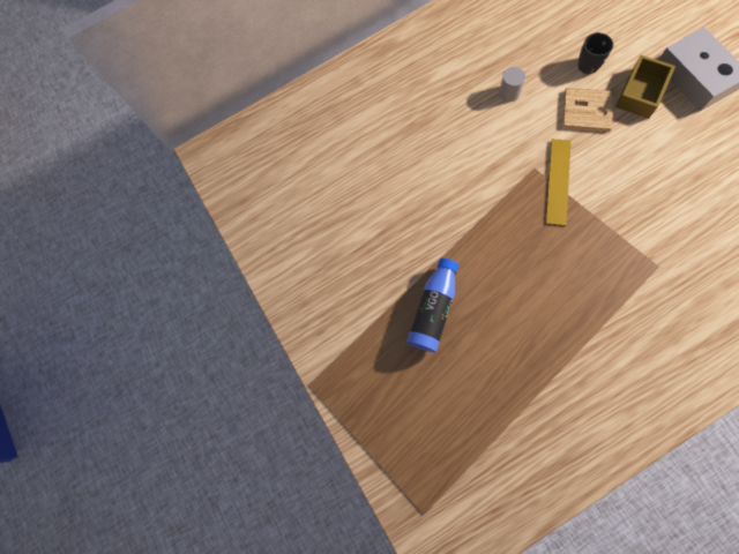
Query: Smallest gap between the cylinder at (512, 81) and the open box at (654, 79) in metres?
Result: 0.154 m
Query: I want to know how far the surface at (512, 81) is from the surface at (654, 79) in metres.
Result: 0.243 m
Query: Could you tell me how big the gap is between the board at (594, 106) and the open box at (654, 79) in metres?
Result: 0.007 m
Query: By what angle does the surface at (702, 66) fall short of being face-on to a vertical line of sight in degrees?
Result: 0°
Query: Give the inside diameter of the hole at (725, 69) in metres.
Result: 0.023 m
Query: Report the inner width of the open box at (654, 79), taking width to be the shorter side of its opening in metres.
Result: 0.046 m
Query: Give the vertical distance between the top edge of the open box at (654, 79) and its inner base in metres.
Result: 0.027 m
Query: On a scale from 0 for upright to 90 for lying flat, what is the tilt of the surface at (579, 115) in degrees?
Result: 90°
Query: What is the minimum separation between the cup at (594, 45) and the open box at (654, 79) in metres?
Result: 0.045 m
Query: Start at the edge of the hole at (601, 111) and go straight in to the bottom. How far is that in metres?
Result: 0.004 m
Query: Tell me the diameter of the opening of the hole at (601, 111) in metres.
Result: 0.018 m
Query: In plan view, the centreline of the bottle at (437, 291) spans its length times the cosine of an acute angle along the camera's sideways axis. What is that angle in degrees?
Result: 70°
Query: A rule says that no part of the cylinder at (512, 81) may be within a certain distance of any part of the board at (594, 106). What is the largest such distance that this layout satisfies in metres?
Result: 0.072 m
